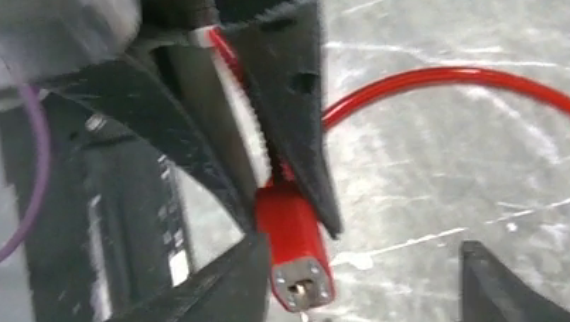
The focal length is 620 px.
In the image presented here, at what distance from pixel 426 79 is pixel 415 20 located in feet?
0.19

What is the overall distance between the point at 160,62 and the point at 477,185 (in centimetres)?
39.4

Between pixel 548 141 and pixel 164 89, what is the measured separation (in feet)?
1.41

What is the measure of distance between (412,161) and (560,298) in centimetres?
16.5

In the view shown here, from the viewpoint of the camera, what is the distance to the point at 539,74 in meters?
0.52

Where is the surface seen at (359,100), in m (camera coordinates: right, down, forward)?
(0.064, -0.051, 0.516)

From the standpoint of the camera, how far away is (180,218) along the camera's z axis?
51.0 centimetres

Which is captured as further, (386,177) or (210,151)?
(386,177)

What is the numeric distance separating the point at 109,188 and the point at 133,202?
0.02m

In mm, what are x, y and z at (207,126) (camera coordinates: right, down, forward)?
(-21, -10, 176)

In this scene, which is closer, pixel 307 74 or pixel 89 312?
pixel 307 74

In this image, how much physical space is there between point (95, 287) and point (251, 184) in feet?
1.09

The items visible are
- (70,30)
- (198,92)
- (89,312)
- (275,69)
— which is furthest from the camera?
(89,312)

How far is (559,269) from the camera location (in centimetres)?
47.1

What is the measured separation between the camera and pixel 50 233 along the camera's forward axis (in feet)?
1.68

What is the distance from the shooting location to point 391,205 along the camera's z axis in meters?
0.50

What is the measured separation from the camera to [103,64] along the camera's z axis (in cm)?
13.3

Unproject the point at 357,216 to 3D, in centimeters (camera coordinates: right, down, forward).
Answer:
(6.0, 4.6, 49.8)

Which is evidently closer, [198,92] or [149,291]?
[198,92]

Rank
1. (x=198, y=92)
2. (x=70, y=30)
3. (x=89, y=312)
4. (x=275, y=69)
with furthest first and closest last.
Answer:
(x=89, y=312) > (x=198, y=92) > (x=275, y=69) > (x=70, y=30)

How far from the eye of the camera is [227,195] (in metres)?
0.19

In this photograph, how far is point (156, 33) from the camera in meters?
0.15

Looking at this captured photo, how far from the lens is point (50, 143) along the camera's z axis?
1.736ft
